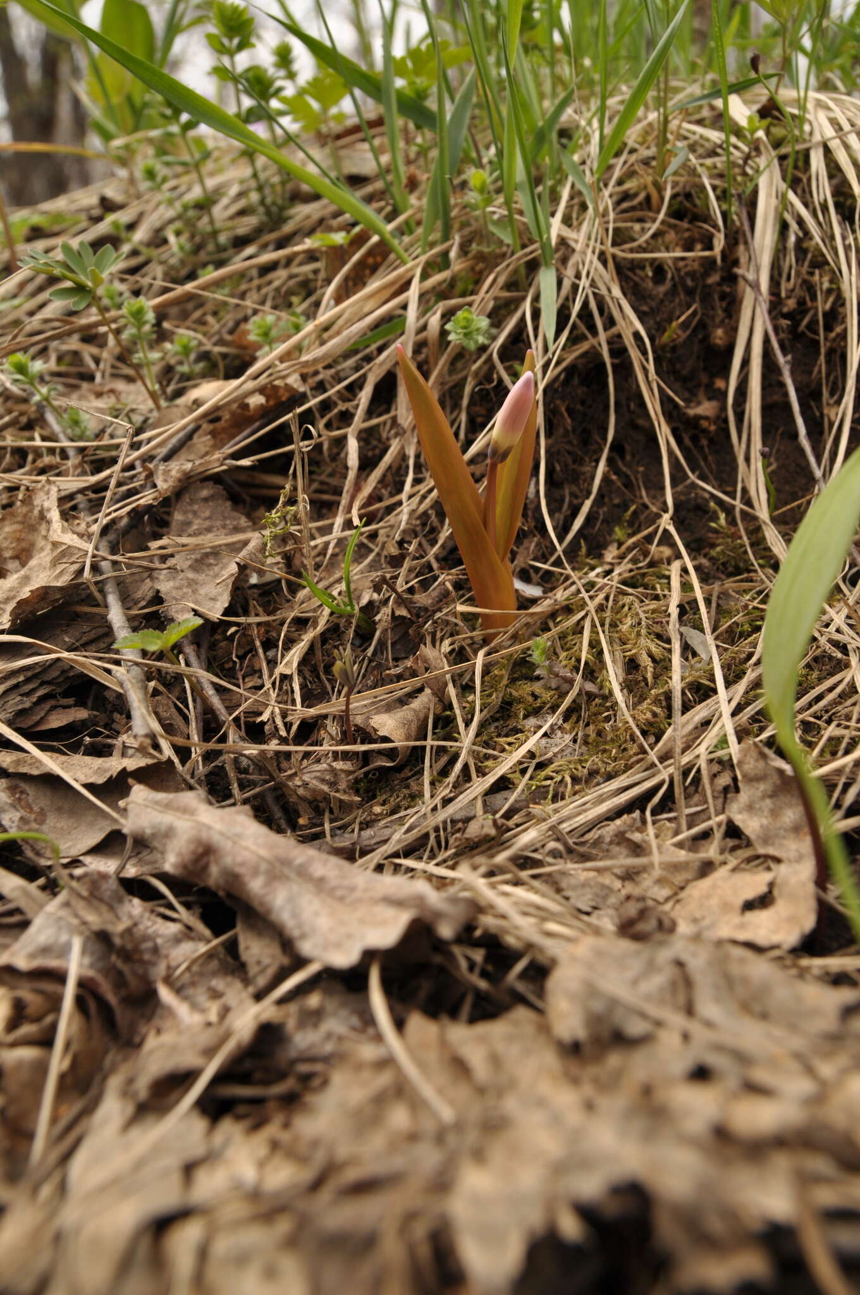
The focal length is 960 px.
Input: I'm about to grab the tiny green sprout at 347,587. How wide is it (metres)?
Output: approximately 0.009 metres
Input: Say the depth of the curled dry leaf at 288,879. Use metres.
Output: approximately 0.154 metres
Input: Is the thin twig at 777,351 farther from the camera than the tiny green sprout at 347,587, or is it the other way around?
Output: the thin twig
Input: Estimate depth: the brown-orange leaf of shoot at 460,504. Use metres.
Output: approximately 0.201 metres
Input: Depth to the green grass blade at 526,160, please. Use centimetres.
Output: approximately 22.9 centimetres
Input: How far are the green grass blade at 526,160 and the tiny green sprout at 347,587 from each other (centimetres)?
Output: approximately 11.4 centimetres
